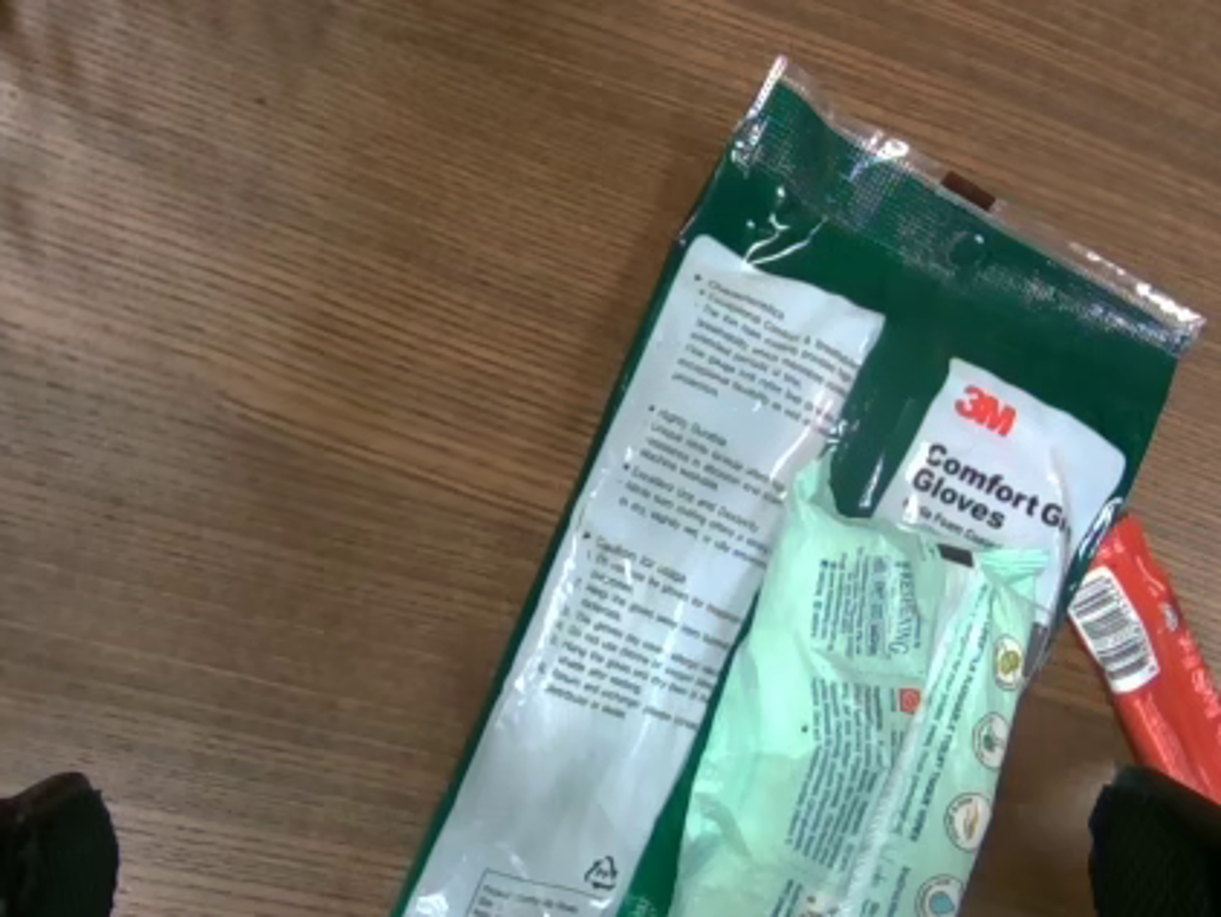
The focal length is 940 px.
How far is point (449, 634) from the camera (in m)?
0.229
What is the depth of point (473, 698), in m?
0.230
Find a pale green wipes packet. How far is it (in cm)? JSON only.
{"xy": [854, 747], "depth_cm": 20.0}
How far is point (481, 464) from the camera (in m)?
0.230
